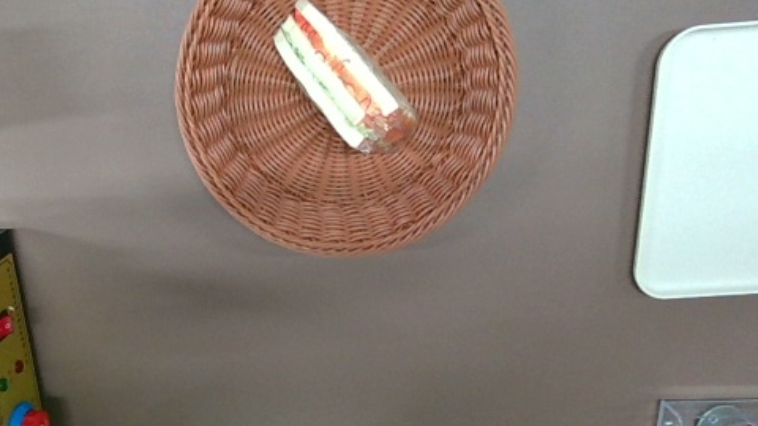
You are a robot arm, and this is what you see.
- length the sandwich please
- 14.0cm
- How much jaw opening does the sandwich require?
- 5.4cm
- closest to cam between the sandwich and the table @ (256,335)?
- The sandwich
